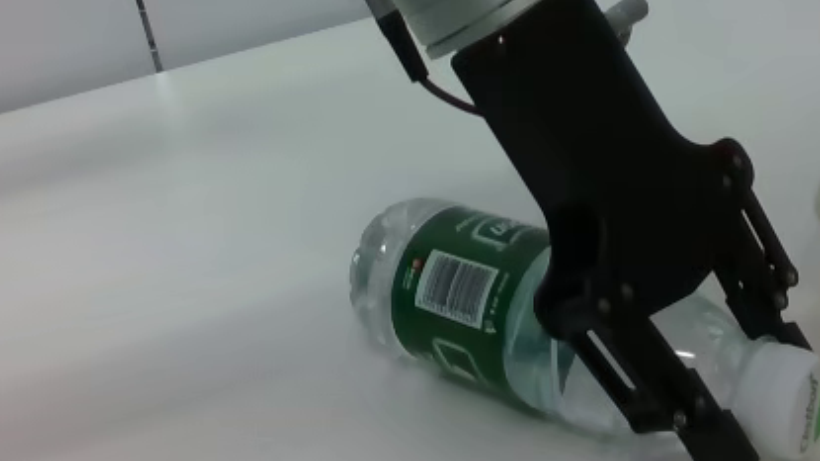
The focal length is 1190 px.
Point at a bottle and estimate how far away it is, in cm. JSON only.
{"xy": [445, 274], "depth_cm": 42.7}
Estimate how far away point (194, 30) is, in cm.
83.9
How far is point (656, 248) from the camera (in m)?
0.336
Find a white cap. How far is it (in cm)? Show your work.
Location: (779, 406)
Endpoints: (765, 453), (800, 348)
Size in the image = √((800 − 765)² + (453 − 348)²) = 111 px
True size ≈ 3.3 cm
Distance = focal length × true size / size in the image = 1190 × 3.3 / 111 = 35.4 cm
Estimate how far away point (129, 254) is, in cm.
58.5
